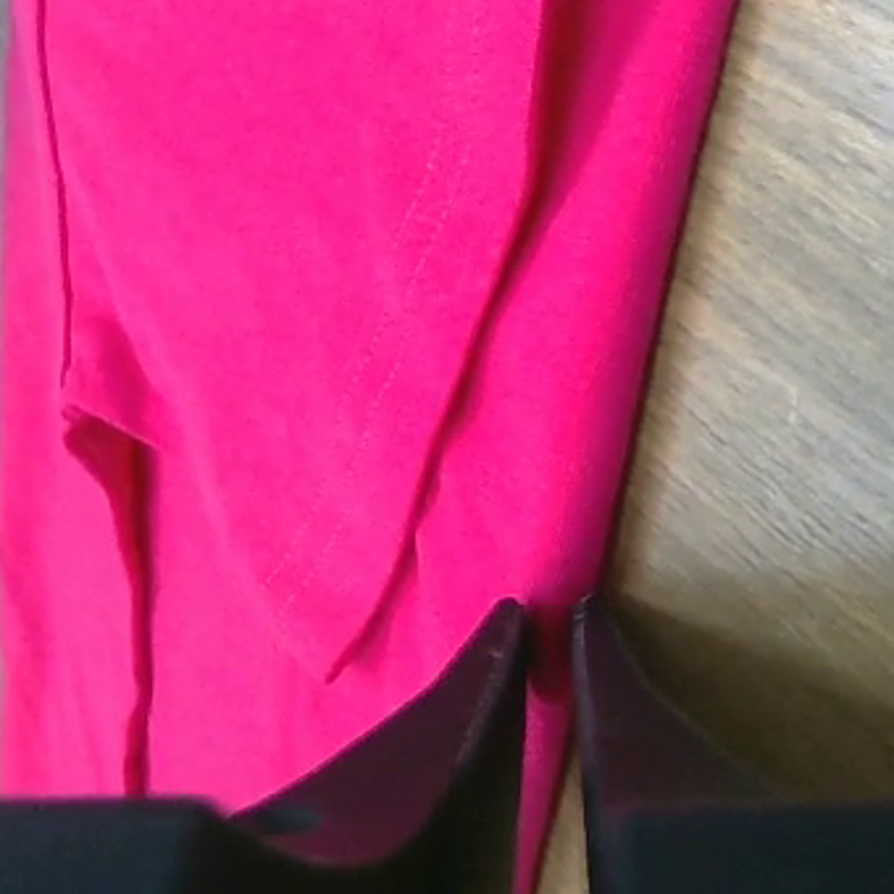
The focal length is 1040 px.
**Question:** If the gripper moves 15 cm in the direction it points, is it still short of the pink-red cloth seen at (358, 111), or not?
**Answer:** no

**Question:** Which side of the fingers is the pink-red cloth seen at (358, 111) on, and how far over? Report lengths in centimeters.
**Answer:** left by 3.1

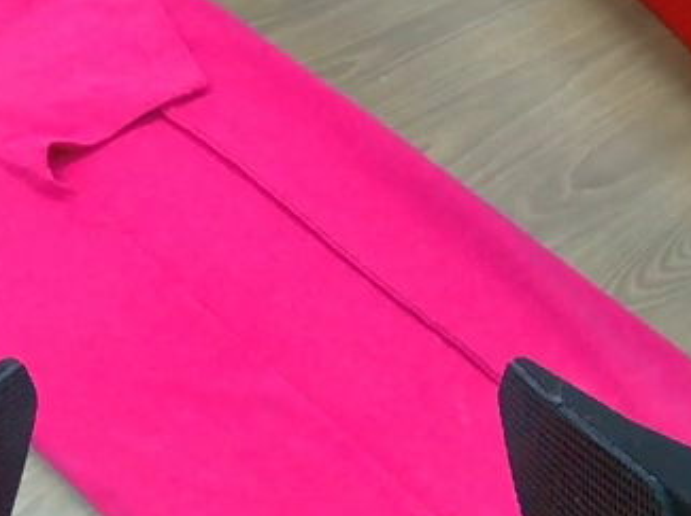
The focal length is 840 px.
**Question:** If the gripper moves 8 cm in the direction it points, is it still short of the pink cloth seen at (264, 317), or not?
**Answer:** yes

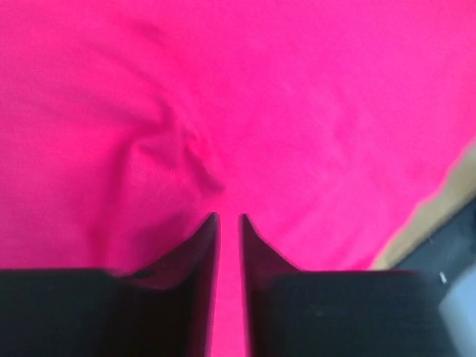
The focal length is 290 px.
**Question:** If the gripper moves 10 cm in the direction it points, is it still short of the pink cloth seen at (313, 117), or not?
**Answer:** no

